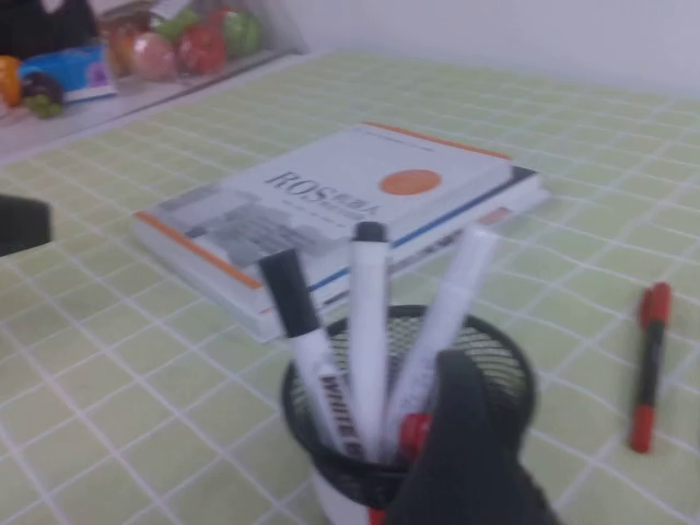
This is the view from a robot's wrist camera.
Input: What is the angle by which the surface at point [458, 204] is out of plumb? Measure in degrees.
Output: 15°
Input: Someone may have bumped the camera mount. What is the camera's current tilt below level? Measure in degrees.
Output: 30°
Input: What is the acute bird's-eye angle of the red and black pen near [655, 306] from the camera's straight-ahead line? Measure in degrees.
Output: 30°
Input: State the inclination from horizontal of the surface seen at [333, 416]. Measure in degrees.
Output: 60°
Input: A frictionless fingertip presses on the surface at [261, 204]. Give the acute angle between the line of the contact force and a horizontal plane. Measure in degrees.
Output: 89°
